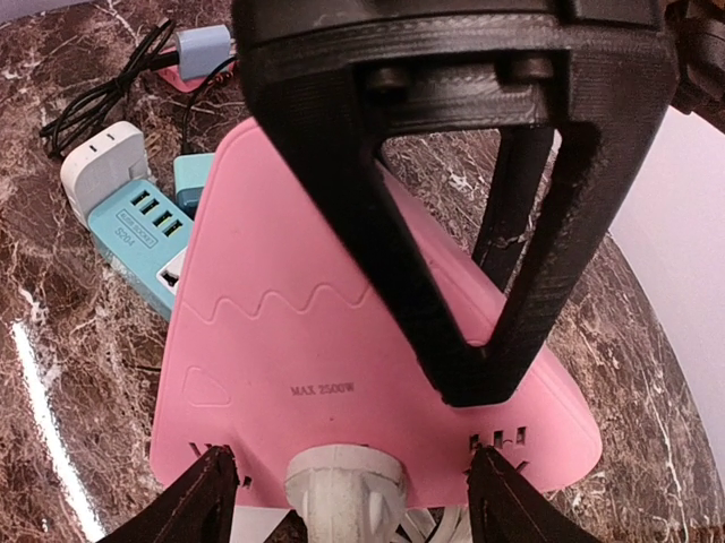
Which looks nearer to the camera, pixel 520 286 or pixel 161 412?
pixel 520 286

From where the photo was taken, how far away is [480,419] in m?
0.088

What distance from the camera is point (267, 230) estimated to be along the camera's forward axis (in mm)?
76

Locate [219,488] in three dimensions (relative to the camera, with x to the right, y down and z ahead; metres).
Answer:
(-0.033, 0.053, 0.082)

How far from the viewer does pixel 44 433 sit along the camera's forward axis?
0.156 meters

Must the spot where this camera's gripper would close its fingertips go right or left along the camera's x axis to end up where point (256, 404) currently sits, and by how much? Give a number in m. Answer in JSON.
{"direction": "left", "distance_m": 0.025}

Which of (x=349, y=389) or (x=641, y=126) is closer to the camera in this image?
(x=641, y=126)

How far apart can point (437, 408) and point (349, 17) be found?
82 millimetres

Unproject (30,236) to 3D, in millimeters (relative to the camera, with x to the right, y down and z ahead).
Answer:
(-216, -24, 197)

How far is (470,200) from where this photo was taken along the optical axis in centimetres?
36.7

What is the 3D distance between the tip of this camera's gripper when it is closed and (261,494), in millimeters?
37

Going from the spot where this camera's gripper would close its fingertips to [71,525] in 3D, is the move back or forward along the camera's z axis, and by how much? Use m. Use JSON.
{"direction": "forward", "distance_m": 0.047}

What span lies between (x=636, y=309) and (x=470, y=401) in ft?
1.578

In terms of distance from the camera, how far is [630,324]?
0.394m

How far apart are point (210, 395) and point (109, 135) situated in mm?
174

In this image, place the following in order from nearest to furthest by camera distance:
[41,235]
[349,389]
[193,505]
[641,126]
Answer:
[641,126] < [193,505] < [349,389] < [41,235]

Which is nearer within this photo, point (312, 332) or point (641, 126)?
point (641, 126)

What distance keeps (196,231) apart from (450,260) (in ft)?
0.175

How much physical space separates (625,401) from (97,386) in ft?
1.554

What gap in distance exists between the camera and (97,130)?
246mm

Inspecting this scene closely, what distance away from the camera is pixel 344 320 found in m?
0.082

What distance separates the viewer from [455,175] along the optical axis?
375 mm

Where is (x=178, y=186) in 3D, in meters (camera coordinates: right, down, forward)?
(-0.112, -0.056, 0.230)

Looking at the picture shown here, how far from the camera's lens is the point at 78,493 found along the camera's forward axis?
0.494 ft

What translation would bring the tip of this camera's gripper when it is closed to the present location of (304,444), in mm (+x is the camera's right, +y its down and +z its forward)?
(-13, -6, 2)

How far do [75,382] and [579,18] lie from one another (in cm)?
25.3

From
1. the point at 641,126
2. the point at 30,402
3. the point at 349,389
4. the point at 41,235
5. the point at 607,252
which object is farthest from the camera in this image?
the point at 607,252
